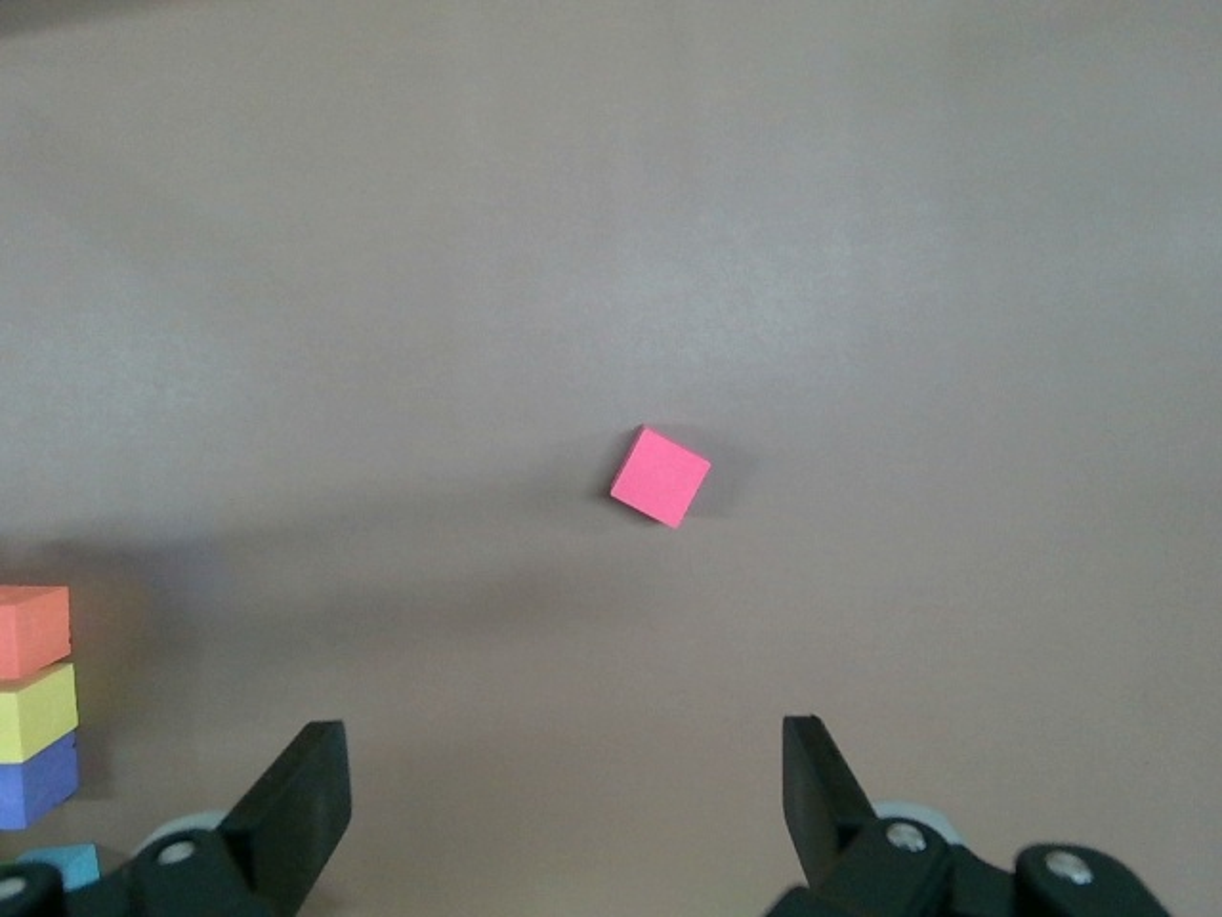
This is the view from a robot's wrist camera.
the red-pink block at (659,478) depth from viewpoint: 58.3 cm
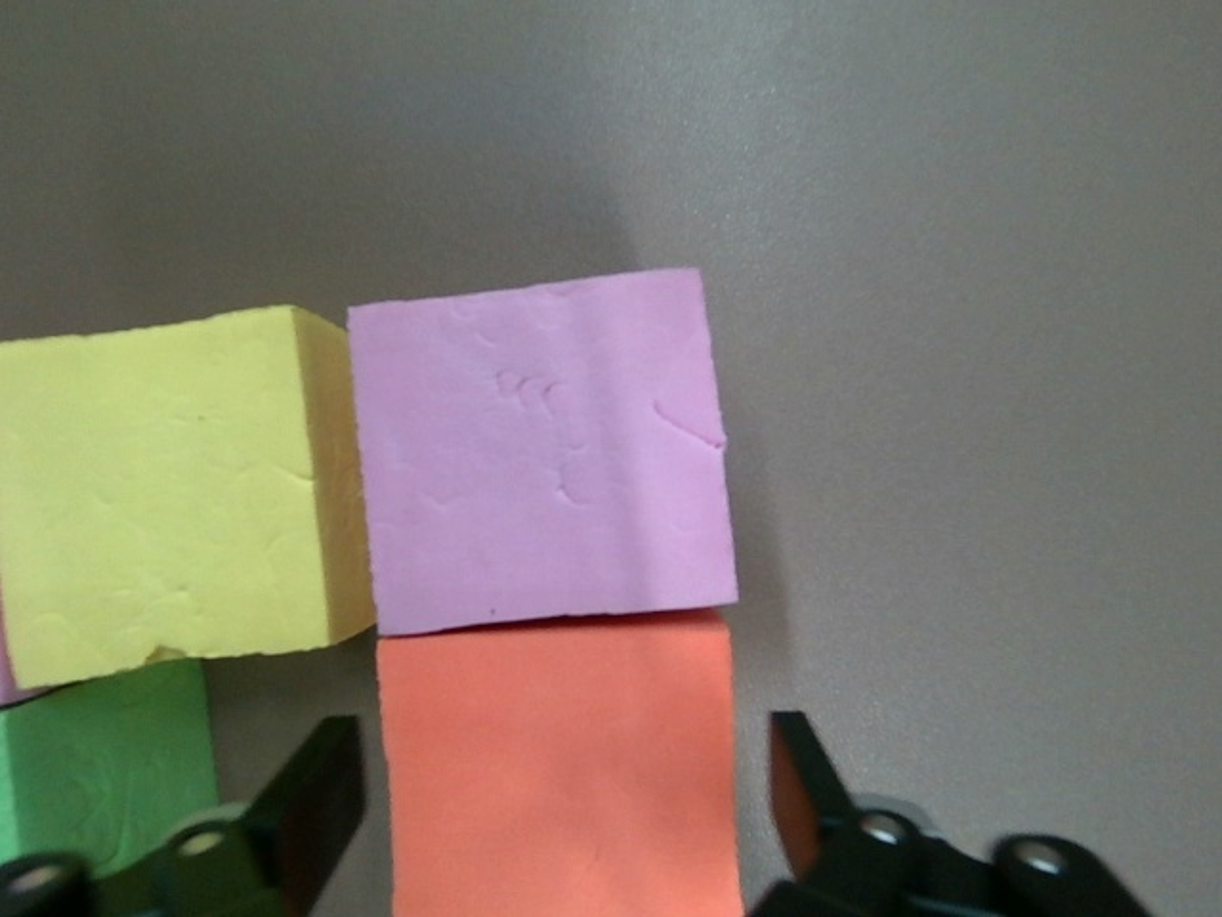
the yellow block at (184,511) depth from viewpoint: 12.8 cm
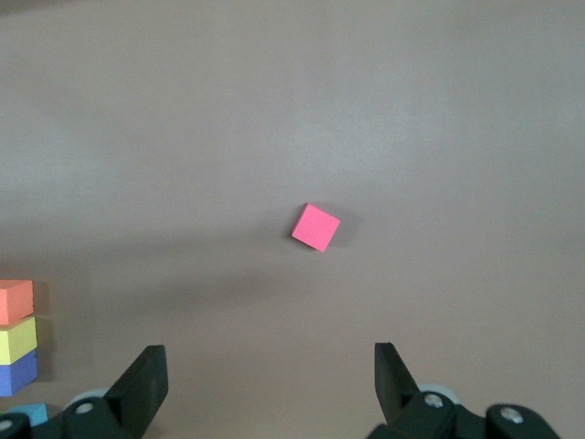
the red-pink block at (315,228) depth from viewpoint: 58.3 cm
